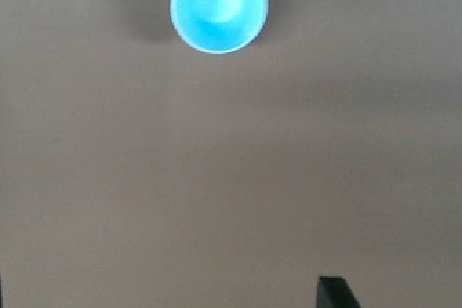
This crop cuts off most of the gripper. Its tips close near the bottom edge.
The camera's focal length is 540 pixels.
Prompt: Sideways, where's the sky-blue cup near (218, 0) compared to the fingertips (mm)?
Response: Right by 33 millimetres

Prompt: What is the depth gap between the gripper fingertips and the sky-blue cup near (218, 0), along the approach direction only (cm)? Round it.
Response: About 35 centimetres

